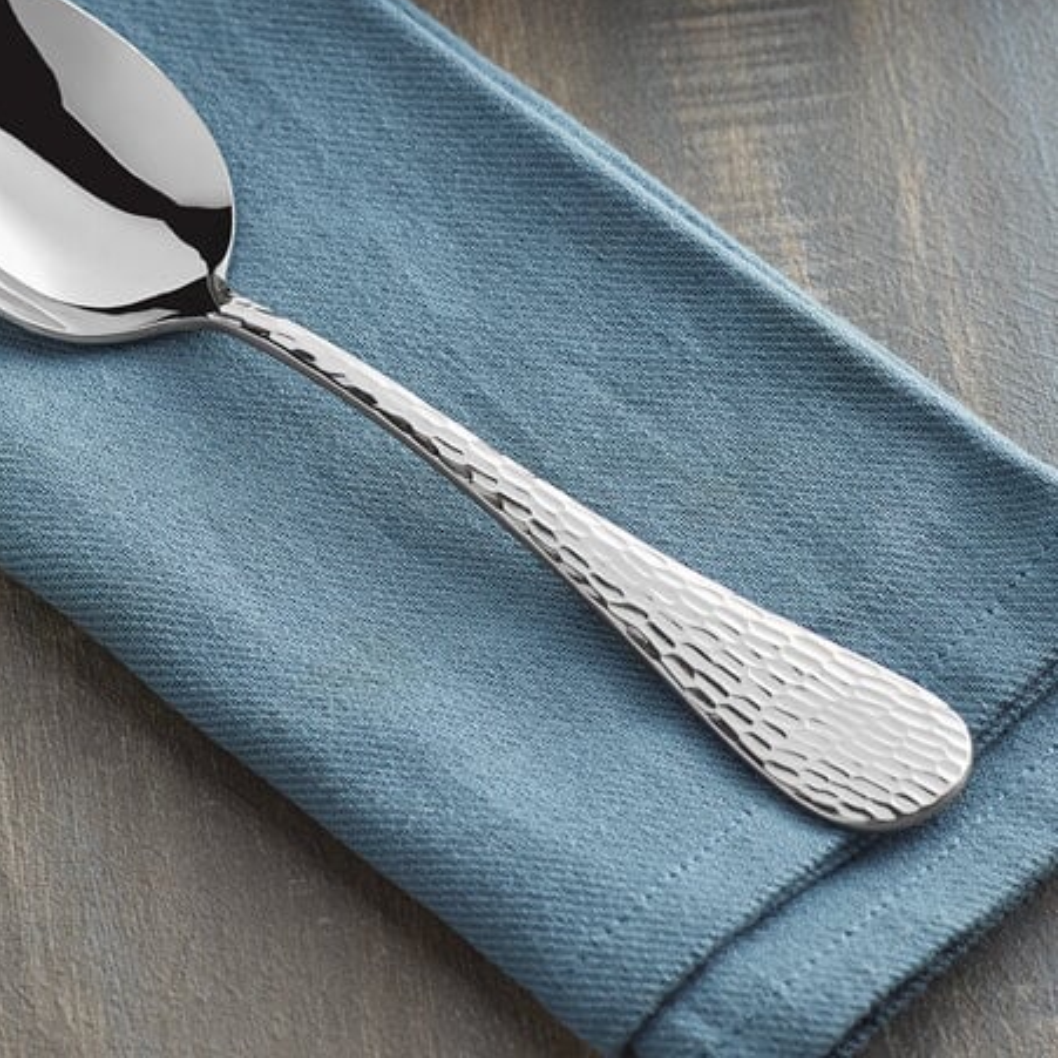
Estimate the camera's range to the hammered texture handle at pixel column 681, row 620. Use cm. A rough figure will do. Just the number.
40
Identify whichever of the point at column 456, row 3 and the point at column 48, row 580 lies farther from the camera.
point at column 456, row 3
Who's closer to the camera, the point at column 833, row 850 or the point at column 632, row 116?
point at column 833, row 850
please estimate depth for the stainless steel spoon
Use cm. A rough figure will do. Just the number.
44
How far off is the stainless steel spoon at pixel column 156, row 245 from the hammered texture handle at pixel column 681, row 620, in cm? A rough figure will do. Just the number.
9
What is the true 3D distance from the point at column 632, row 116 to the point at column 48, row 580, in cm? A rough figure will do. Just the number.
11
